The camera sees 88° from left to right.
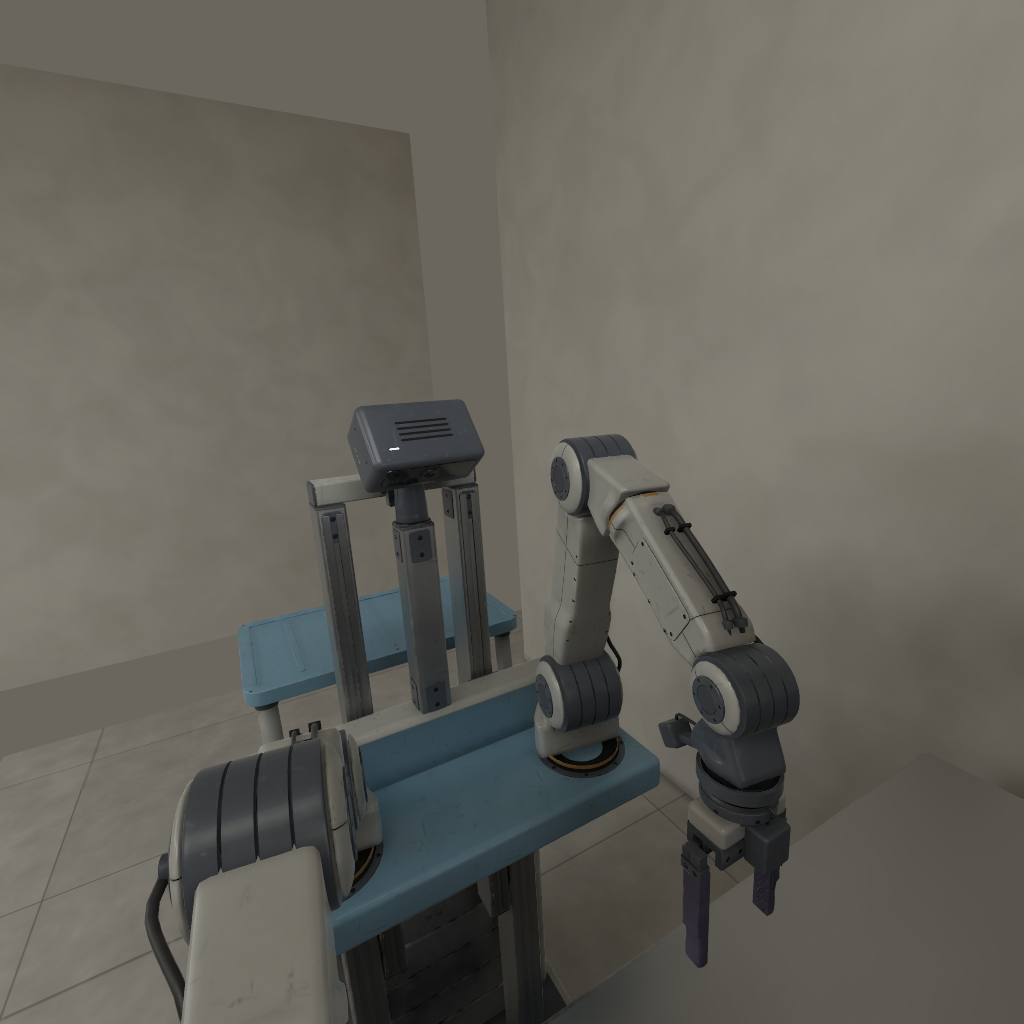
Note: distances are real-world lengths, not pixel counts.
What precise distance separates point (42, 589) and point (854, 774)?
13.560ft

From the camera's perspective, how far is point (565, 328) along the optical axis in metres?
2.27

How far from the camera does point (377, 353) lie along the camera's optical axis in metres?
3.85

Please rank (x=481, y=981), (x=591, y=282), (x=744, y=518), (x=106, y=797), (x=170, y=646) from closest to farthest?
(x=481, y=981) < (x=744, y=518) < (x=591, y=282) < (x=106, y=797) < (x=170, y=646)

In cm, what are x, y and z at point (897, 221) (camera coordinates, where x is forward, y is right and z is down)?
(114.8, 84.0, -63.3)

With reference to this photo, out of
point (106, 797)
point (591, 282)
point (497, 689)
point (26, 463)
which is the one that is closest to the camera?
point (497, 689)

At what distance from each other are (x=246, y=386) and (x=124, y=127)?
1.50m

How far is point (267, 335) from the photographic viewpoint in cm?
349.0

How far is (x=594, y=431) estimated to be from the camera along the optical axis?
7.234 ft

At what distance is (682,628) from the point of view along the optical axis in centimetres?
46.2

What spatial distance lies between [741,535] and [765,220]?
2.900 ft

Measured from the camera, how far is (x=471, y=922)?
1.10 metres

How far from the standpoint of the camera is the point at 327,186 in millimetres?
3505

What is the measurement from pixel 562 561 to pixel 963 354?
40.40 inches

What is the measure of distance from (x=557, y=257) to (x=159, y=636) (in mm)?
3411

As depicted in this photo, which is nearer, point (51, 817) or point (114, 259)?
point (51, 817)

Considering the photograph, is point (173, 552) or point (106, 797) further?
point (173, 552)

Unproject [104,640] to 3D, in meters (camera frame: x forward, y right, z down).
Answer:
(3.354, -2.593, 0.818)

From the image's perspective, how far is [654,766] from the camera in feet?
2.48

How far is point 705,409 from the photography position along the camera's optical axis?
1683 millimetres

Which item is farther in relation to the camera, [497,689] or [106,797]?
[106,797]

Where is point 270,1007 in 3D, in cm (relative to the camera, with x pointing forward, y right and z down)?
(22.3, -10.2, 21.0)

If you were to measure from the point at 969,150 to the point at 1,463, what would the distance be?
426.3 cm
